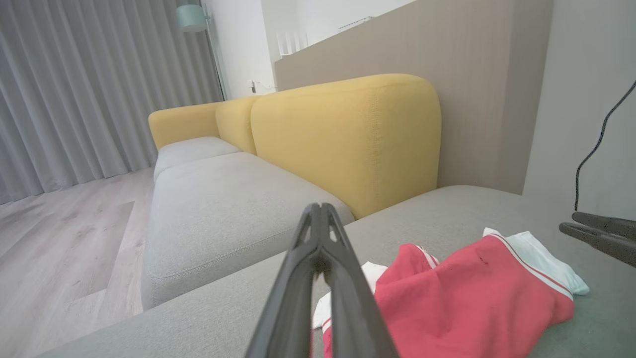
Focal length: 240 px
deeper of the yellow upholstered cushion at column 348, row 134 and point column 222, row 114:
point column 222, row 114
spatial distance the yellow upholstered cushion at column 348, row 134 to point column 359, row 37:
55 cm
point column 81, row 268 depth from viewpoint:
116 cm
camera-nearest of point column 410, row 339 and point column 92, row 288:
point column 410, row 339
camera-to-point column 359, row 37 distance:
99 cm
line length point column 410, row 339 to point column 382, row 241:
22 cm
